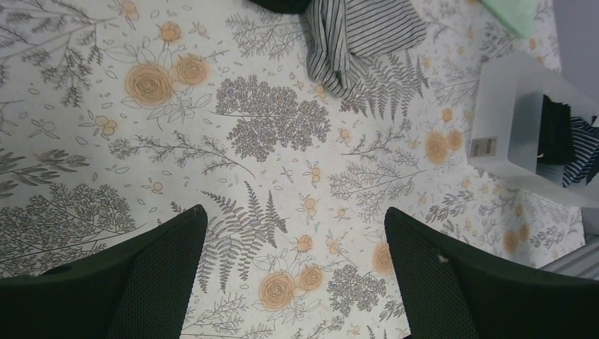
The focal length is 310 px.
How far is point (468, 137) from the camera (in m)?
0.458
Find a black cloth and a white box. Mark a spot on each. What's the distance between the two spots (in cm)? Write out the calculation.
Black cloth: pixel (556, 146), depth ≈ 45.6 cm
White box: pixel (516, 79), depth ≈ 42.0 cm
Gap in the image plane ≈ 12.5 cm
Depth gap = 45.6 − 42.0 = 3.6 cm
Total distance = √(gap in the image plane² + depth gap²) = √(12.5² + 3.6²) = 13.0 cm
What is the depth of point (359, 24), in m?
0.346
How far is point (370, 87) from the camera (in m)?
0.383
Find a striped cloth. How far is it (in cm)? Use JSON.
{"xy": [360, 28], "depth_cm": 34.7}
